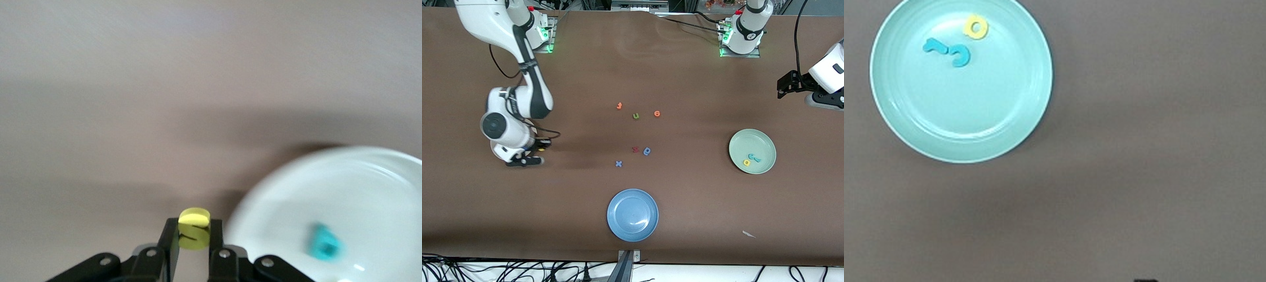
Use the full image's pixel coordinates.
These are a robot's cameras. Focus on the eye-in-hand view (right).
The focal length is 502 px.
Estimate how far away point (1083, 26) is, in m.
0.558
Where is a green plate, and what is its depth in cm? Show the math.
Location: (990, 116)
Opposite edges: (870, 73), (1052, 73)
Size in pixels = 1052 - 870 = 182 px
Actual size ≈ 19.8 cm
Depth = focal length * actual size / size in pixels = 502 * 19.8 / 182 = 54.6 cm
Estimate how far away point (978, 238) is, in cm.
60.2
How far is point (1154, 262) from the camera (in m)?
0.606
